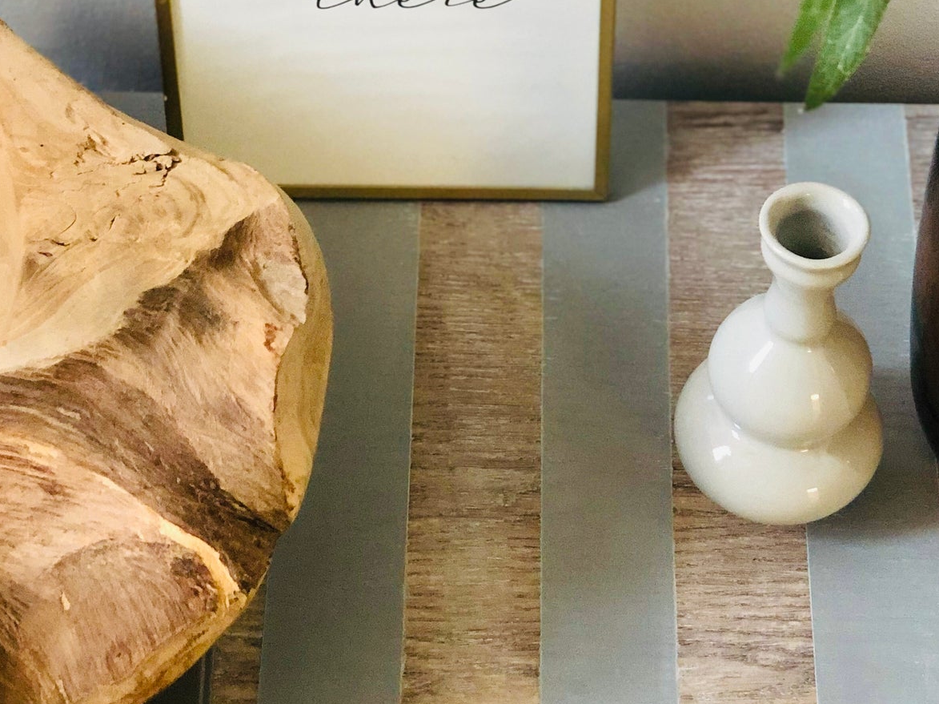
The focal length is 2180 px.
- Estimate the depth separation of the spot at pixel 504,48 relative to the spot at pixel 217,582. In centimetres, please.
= 16.2
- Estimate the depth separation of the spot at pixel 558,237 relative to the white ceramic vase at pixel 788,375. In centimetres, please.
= 12.3
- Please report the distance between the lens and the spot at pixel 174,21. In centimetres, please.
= 76.9
